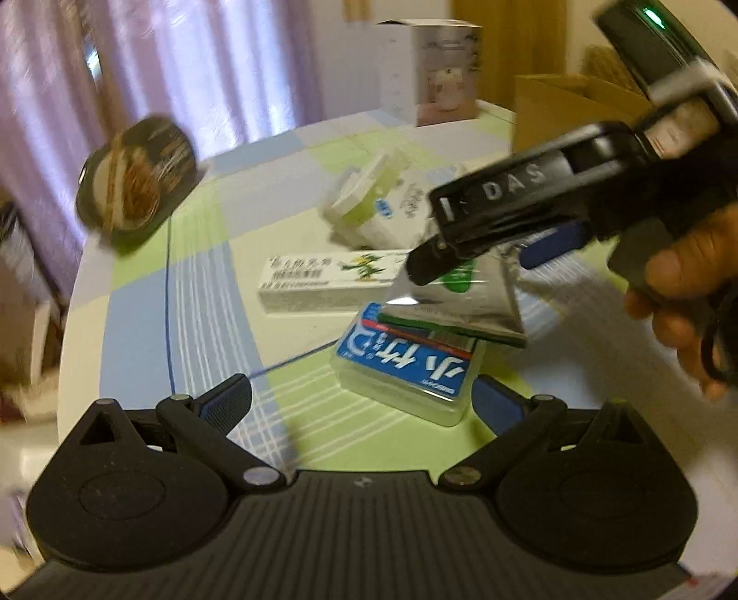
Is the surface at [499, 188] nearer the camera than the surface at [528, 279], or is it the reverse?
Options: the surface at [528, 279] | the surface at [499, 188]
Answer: the surface at [499, 188]
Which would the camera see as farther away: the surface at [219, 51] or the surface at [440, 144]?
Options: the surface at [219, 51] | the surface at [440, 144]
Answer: the surface at [219, 51]
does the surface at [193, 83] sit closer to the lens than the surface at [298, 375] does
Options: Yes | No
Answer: No
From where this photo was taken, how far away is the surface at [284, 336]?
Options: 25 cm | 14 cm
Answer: 25 cm
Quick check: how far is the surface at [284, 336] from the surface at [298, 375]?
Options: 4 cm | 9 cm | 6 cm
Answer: 4 cm
